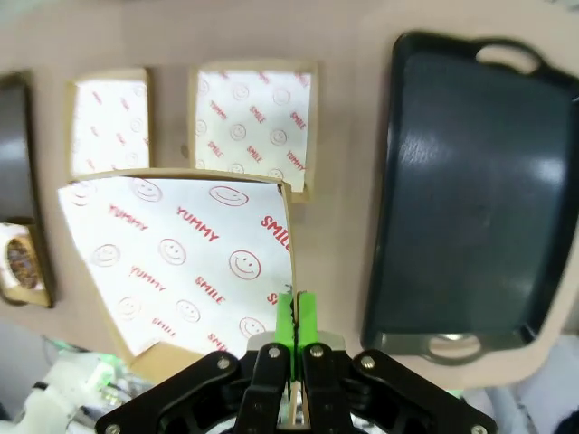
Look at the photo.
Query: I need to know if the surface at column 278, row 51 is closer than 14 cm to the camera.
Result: no
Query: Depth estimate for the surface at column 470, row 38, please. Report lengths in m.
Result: 0.289 m
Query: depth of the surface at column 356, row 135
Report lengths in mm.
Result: 342 mm
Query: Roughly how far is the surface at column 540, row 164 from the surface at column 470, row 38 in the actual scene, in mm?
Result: 176 mm
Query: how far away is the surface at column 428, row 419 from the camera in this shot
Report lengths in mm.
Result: 74 mm
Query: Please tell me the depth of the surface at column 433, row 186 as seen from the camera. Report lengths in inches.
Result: 13.6 in
